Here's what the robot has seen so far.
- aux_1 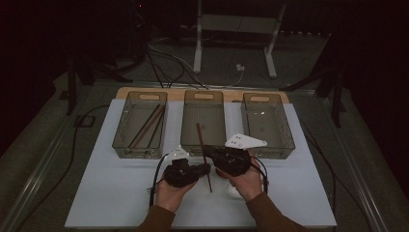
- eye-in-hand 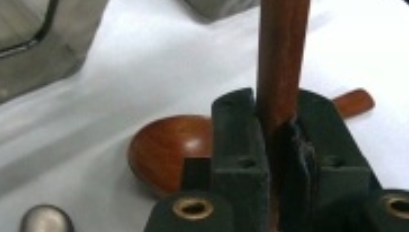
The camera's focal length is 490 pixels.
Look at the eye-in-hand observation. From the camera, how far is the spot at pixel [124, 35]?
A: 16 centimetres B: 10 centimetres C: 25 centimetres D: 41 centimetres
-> C
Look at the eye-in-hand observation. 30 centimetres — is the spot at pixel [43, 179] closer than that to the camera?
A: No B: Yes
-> B
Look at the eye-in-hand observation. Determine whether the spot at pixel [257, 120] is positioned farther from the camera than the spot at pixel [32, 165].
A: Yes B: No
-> B
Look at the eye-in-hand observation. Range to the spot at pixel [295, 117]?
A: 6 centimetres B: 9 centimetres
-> B
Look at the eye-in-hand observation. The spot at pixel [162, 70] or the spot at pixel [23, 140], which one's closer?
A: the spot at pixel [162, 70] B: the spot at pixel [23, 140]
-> B
